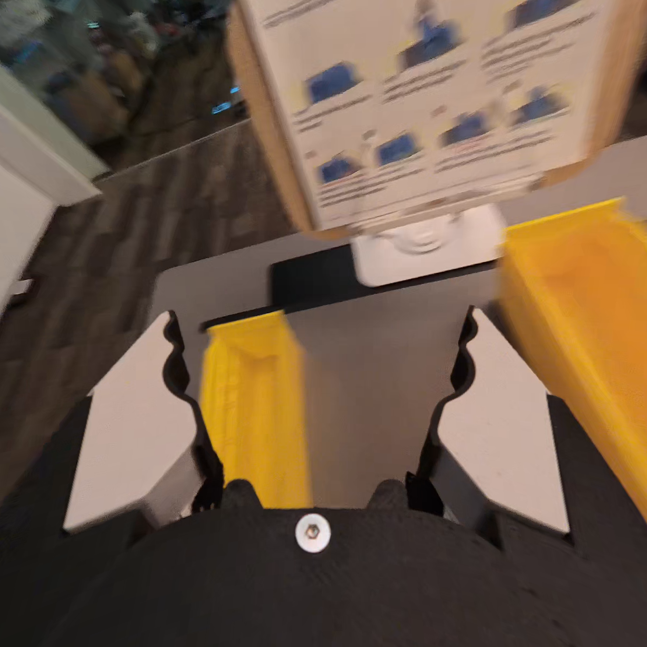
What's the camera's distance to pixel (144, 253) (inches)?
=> Around 79.0 in.
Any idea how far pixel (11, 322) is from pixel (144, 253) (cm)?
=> Around 113.3 cm.
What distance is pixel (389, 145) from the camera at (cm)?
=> Around 30.8 cm.
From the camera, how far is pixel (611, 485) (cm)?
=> Around 6.0 cm.
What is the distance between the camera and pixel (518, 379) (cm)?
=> Around 8.6 cm.
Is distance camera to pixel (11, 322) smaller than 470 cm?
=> Yes.
